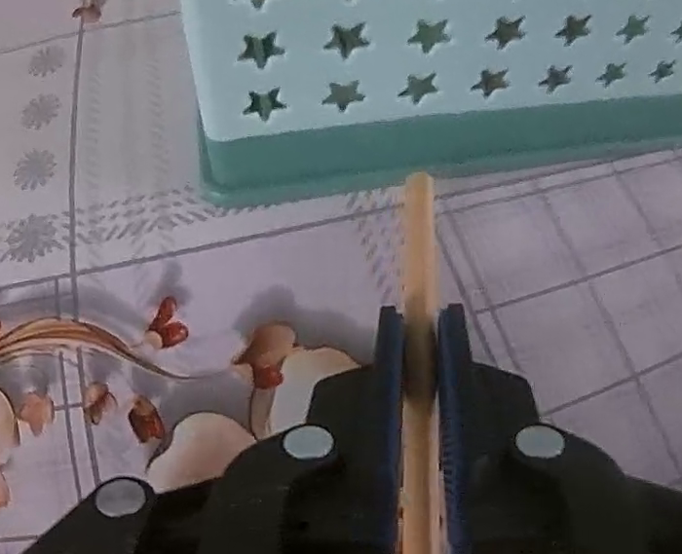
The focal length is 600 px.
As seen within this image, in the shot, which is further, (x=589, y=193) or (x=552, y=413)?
(x=589, y=193)

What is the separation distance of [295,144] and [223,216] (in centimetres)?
2.9

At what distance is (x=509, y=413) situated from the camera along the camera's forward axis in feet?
0.288

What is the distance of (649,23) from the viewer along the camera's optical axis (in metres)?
0.129

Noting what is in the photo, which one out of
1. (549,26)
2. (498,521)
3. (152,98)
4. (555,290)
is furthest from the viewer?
(152,98)

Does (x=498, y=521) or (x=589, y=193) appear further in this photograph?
(x=589, y=193)

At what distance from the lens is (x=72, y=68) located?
7.20 inches

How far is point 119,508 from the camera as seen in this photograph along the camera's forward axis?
0.233 feet

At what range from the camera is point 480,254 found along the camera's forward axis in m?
0.155

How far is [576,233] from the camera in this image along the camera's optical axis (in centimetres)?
15.9

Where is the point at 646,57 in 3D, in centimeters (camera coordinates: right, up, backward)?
(8.3, 5.8, -14.0)

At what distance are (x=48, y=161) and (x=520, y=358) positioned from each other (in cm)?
14.4

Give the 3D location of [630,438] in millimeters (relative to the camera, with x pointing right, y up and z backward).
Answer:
(69, -42, -131)

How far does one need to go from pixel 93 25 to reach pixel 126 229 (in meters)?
0.093

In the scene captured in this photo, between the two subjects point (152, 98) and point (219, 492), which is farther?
point (152, 98)

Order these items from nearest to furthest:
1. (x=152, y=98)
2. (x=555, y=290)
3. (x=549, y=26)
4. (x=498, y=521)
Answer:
(x=498, y=521)
(x=549, y=26)
(x=555, y=290)
(x=152, y=98)

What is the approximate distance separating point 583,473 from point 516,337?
75mm

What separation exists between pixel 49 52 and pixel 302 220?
4.66 inches

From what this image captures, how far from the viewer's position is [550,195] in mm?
165

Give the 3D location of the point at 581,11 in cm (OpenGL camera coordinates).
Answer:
(5.6, 6.1, -12.2)

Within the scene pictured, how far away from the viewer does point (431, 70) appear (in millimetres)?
132

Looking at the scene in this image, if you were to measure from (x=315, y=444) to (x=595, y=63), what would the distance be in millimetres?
120

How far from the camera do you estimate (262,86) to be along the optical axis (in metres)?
0.128
